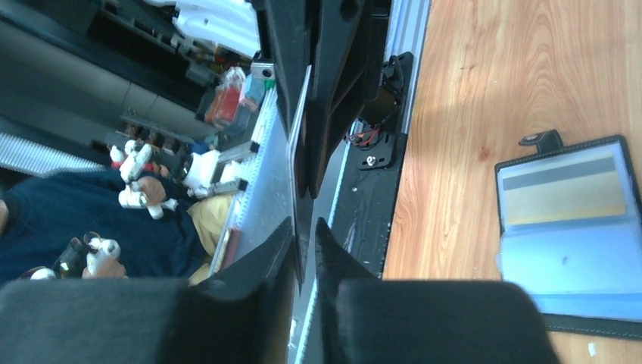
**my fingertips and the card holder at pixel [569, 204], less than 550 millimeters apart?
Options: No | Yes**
Yes

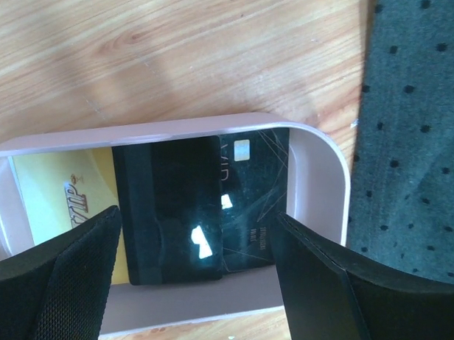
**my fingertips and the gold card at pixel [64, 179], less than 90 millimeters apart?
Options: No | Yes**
Yes

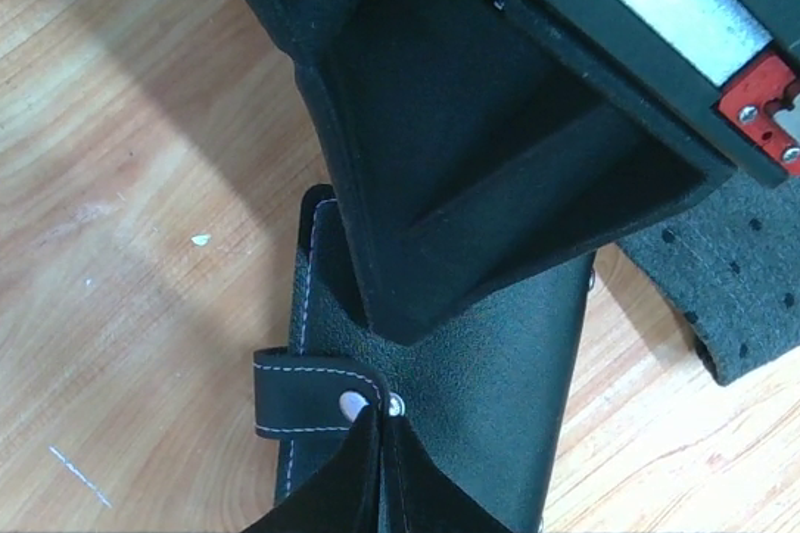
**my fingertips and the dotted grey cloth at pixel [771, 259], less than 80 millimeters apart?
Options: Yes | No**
No

